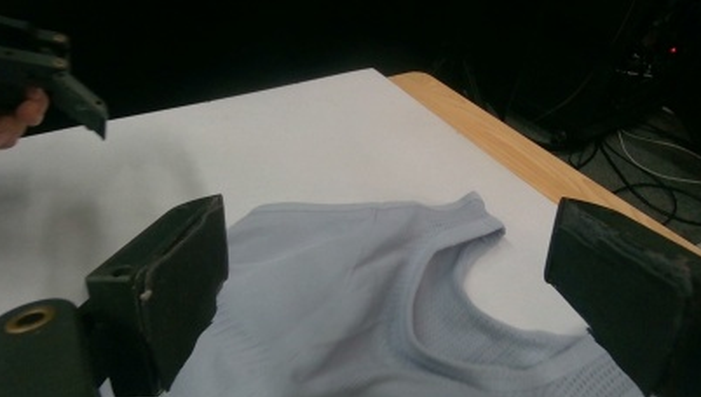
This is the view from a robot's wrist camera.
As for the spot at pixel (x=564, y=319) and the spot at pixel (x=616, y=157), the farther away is the spot at pixel (x=616, y=157).
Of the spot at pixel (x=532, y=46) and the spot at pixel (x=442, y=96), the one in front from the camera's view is the spot at pixel (x=442, y=96).
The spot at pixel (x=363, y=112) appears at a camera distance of 48.6 cm.
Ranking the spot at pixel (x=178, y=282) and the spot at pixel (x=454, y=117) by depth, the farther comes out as the spot at pixel (x=454, y=117).
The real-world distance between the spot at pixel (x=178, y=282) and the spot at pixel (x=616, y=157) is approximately 184.9 cm.
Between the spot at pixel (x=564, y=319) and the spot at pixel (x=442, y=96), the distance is 37.9 cm.
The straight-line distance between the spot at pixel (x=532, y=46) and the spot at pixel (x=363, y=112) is 119.3 cm.
